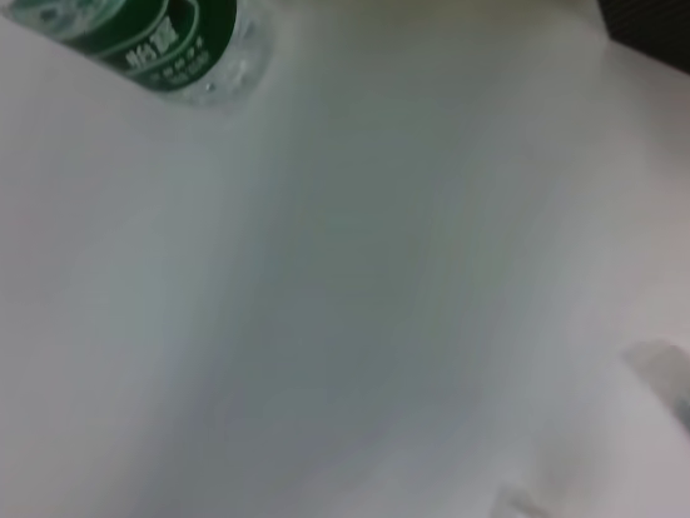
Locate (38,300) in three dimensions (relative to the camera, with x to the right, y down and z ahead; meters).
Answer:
(-0.141, 0.019, 0.350)

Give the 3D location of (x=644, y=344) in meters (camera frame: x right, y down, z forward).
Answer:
(0.094, 0.027, 0.242)

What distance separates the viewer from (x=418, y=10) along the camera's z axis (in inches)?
11.53

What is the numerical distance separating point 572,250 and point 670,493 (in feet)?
0.26

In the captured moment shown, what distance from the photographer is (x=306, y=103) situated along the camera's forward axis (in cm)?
30.8

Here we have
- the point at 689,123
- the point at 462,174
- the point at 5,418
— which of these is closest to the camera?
the point at 689,123

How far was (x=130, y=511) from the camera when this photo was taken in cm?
31.2

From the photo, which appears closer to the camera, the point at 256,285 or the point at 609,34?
the point at 609,34

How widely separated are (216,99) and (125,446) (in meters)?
0.15

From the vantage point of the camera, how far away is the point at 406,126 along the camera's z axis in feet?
0.94

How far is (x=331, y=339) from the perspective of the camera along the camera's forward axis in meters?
0.29

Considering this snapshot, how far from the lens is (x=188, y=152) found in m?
0.33

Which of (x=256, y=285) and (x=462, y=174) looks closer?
(x=462, y=174)

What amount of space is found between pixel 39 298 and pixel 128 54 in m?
0.14

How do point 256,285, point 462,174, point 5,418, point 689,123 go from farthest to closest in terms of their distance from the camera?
point 5,418
point 256,285
point 462,174
point 689,123

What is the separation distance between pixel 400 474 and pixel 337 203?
0.339 feet

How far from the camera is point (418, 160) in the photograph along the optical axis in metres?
0.28

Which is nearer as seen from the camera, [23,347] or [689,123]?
[689,123]

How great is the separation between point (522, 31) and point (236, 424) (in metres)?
0.18

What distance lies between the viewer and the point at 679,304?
0.24 metres

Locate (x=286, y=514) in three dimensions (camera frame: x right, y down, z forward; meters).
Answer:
(-0.022, 0.095, 0.284)

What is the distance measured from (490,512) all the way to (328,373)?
7.4cm

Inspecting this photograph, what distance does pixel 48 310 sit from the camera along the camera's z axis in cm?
34.7
